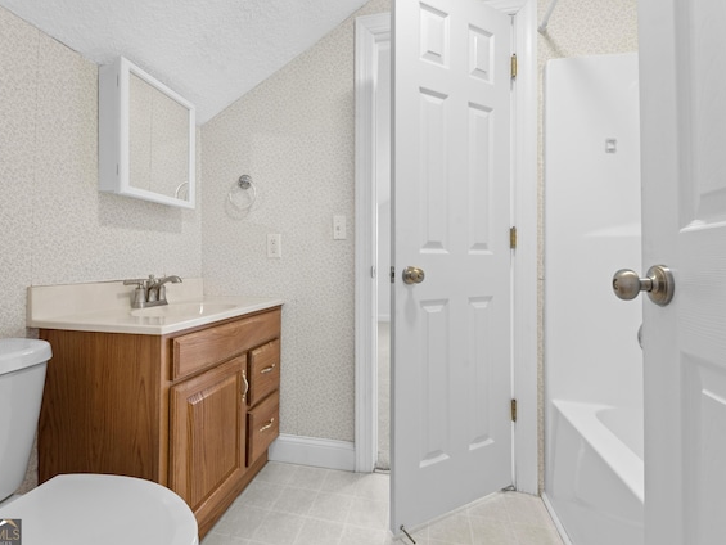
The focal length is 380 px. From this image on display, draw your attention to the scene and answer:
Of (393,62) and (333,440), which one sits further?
(333,440)

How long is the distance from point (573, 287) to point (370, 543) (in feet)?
4.12

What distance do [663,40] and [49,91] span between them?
5.24 feet

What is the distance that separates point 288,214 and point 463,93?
0.95 m

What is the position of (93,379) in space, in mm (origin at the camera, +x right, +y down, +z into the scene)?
(-786, 312, 1073)

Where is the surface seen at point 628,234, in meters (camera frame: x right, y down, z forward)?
(1.07, -0.15, 1.56)

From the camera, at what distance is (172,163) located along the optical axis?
165 cm

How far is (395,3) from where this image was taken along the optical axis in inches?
51.7

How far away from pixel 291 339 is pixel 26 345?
106cm

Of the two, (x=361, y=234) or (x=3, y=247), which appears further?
(x=361, y=234)

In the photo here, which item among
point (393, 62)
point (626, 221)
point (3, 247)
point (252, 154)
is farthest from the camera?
point (252, 154)

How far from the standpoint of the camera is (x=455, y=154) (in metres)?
1.48

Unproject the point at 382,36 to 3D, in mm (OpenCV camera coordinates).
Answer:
(88, -1111, 1782)

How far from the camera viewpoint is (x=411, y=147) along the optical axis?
1.36 metres

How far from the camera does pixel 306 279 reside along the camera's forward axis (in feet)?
6.10

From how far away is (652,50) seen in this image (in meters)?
0.59

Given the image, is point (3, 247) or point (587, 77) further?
point (587, 77)

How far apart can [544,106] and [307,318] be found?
1.42m

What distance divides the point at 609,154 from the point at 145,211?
76.9 inches

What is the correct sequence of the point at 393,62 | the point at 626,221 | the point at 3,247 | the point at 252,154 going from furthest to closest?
the point at 252,154, the point at 626,221, the point at 393,62, the point at 3,247

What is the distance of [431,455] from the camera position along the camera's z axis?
1.41m

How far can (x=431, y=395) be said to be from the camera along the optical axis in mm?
1405

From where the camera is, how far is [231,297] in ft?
6.33
